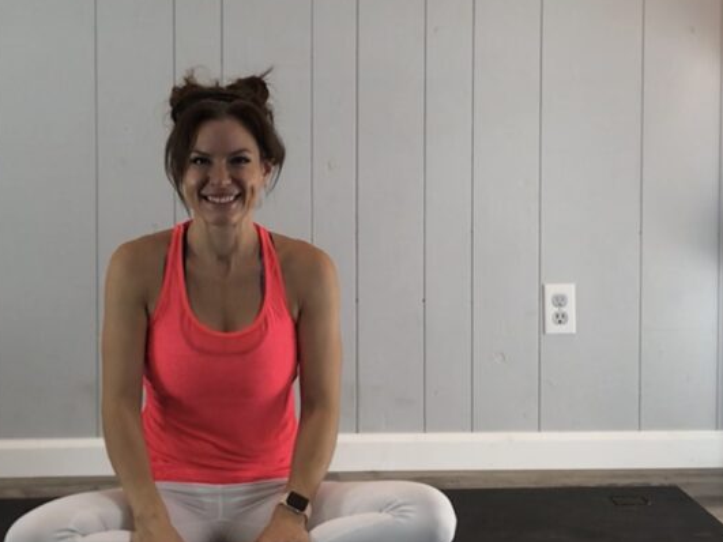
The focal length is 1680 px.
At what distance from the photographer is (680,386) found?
396 cm

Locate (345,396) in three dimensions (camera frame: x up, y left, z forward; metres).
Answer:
(-0.29, 0.04, 3.86)

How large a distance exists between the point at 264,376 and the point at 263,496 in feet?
0.65

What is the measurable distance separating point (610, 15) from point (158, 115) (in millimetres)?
1049

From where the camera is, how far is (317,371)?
2.79 meters

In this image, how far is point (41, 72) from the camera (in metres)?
3.68

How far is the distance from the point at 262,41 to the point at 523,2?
600mm

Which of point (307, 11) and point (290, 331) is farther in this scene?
point (307, 11)

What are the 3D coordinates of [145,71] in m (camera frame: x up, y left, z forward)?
(0.44, 0.48, 3.70)

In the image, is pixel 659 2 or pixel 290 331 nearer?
pixel 290 331

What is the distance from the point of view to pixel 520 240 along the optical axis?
12.7 feet

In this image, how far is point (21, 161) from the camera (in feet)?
12.1

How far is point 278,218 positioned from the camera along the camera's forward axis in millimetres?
3788

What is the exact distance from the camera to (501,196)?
12.6 ft

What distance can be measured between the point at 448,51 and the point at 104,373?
1418 millimetres

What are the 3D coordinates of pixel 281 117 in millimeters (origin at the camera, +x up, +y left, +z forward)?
(343, 180, 3760)

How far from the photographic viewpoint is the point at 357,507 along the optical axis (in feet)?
8.97

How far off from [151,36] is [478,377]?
3.53 ft

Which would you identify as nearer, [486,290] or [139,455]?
[139,455]

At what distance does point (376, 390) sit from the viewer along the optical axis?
3862 millimetres

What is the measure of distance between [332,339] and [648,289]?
1328 millimetres
